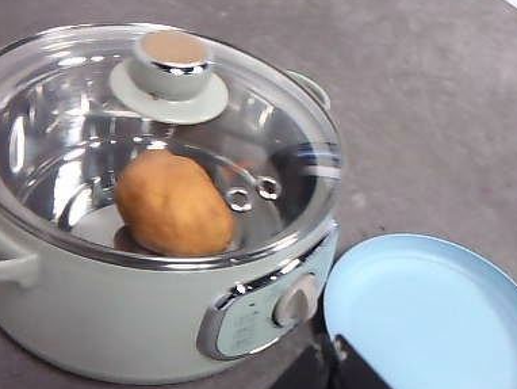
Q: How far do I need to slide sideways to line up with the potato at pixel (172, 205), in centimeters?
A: 10.1 centimeters to the left
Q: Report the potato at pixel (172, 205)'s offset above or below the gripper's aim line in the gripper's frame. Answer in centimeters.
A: 5.1 centimeters down
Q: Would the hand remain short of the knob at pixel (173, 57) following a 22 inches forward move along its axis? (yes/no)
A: no
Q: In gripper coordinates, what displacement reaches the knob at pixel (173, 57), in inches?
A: 3.5 inches to the left, 1.6 inches up and 9.9 inches forward
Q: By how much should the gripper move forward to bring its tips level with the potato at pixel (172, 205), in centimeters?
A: 26.2 centimeters
